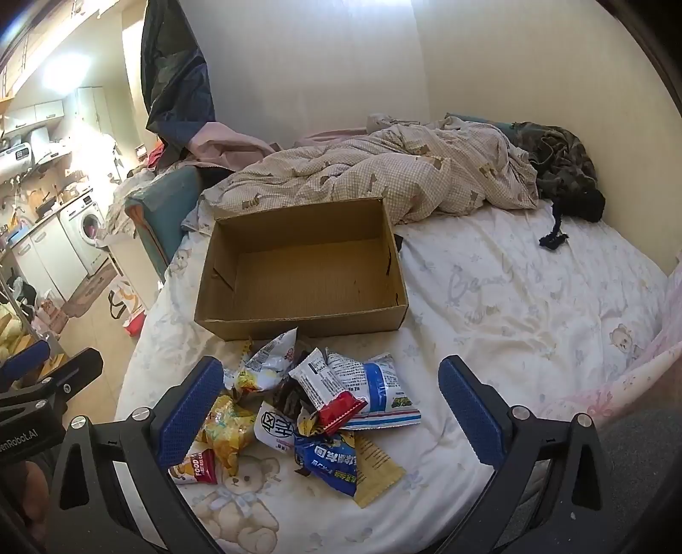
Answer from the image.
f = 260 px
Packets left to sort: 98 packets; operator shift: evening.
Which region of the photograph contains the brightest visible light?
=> The brightest visible light is in the upper left, in the kitchen area.
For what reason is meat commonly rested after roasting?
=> Meat is commonly rested after roasting so that it retains more of its juices when carved.
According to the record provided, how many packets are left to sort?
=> There are 98 packets left to sort.
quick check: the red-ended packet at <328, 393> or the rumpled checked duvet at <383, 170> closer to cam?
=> the red-ended packet
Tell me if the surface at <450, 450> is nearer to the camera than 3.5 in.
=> no
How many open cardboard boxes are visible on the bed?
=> There is one open cardboard box on the bed.
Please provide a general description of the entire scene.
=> The photograph shows a bed with a pale patterned sheet, on which an empty carton stands behind a pile of colourful packets. A rumpled duvet and a dark camouflage-patterned item lie towards the wall, while a kitchen area with a washing machine is visible on the left. Dark gripper jaws with blue pads extend into the foreground.
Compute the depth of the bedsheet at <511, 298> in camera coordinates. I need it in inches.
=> about 13.7 in
